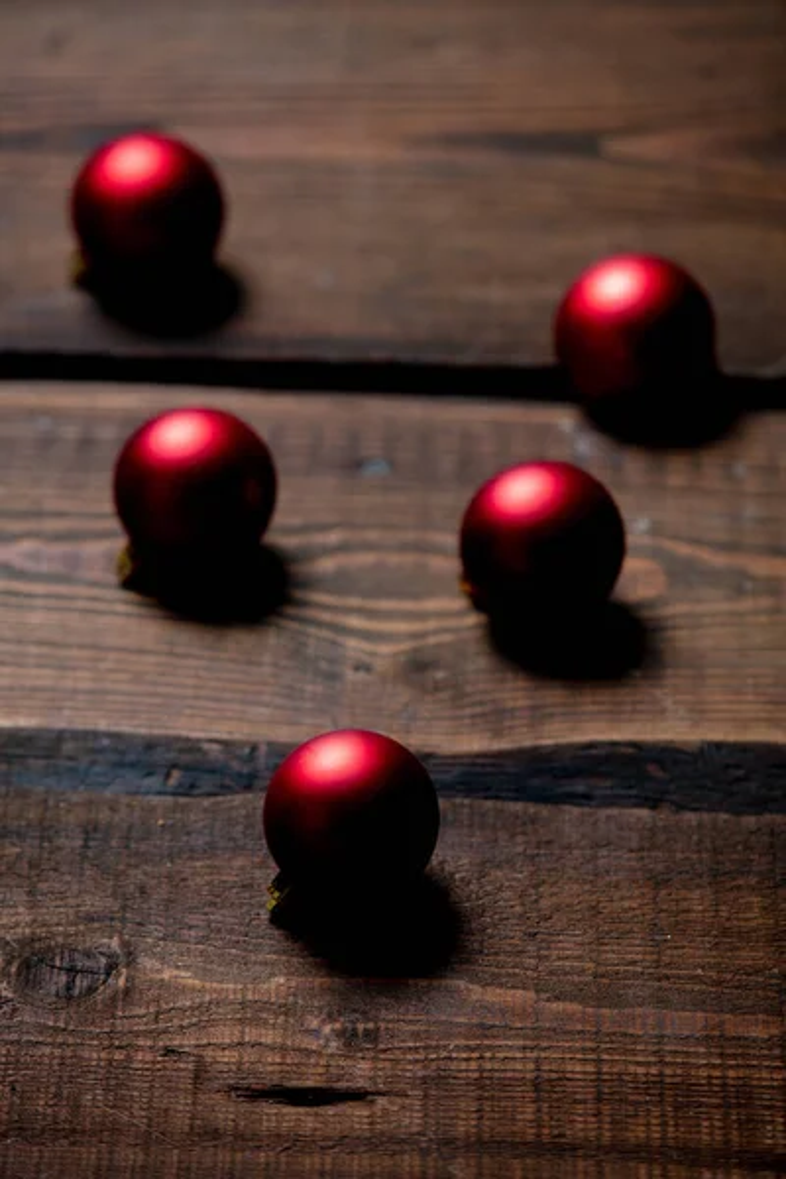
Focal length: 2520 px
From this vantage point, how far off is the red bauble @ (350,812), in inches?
Approx. 22.8 inches
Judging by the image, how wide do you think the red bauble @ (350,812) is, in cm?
Approx. 4.0 centimeters
